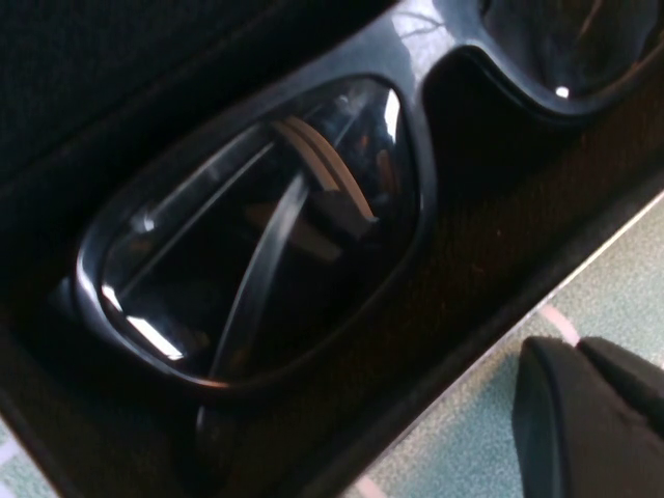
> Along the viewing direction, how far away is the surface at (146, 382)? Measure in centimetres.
8.4 cm
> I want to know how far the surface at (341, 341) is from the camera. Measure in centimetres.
9.0 cm
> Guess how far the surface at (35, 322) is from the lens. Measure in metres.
0.082 m
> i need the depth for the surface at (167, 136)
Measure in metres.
0.087 m
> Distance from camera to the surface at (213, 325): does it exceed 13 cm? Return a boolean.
false
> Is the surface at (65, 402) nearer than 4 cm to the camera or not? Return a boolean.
false
